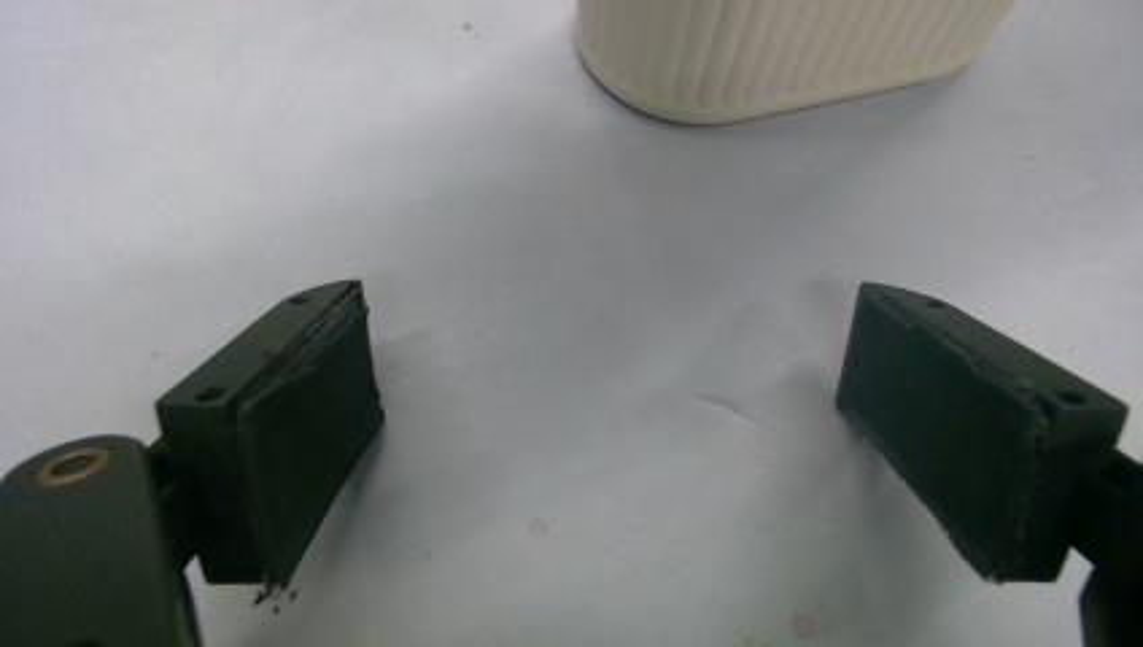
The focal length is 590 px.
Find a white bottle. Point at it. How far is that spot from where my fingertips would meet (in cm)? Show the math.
Where the fingertips would meet: pixel (624, 334), depth ≈ 11.2 cm
White bottle: pixel (707, 60), depth ≈ 11.3 cm
Ahead = object depth − fingertip depth = 11.3 − 11.2 = 0.1 cm
Right of the fingertips ≈ 1.7 cm
Down from the fingertips ≈ -5.3 cm
Distance = √(ahead² + right² + down²) = √(0.1² + 1.7² + (-5.3)²) = 5.6 cm
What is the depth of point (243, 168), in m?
0.12
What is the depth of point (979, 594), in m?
0.09
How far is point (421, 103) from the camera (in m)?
0.13
